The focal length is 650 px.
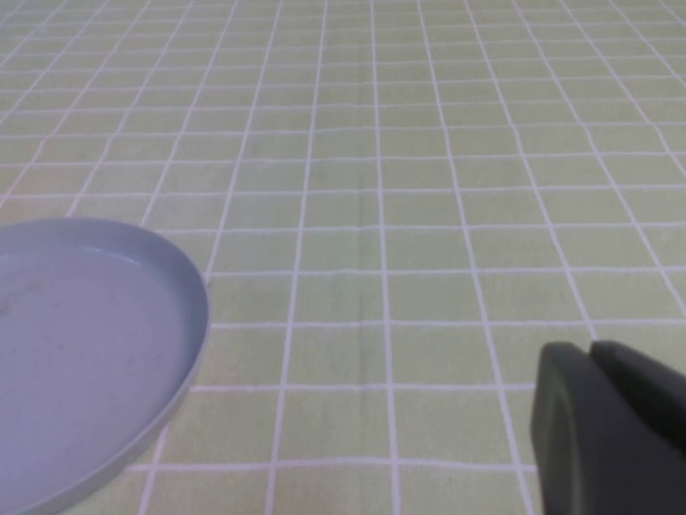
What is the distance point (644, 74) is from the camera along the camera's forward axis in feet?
1.74

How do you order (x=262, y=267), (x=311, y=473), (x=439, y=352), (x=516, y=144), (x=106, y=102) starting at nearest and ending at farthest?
1. (x=311, y=473)
2. (x=439, y=352)
3. (x=262, y=267)
4. (x=516, y=144)
5. (x=106, y=102)

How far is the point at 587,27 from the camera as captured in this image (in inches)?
23.94

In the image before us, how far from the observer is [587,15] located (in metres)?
0.63

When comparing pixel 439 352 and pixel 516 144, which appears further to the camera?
pixel 516 144

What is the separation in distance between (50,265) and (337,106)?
0.24 metres

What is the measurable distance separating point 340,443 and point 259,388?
1.87 inches

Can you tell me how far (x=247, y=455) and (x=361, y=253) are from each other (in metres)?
0.14

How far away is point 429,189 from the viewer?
0.41m

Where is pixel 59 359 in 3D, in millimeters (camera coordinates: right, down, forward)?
(-133, 48, 309)

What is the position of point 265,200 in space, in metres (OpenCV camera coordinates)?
(-0.049, -0.035, 0.409)

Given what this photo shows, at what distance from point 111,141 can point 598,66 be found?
38.9 centimetres

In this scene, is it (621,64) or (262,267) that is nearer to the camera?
(262,267)

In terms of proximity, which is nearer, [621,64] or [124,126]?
[124,126]

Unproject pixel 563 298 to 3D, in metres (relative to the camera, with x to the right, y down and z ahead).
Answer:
(0.112, 0.021, 0.334)

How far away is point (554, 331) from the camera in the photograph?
12.47 inches

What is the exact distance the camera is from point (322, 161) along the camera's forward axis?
1.456 ft

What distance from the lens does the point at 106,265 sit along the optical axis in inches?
14.19

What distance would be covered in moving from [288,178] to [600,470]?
36.8 centimetres

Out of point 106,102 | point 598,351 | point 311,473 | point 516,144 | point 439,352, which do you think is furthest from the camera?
point 106,102

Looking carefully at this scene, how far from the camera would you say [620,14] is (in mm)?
631

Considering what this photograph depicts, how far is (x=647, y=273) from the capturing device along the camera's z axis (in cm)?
34.7

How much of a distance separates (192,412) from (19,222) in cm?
16.7
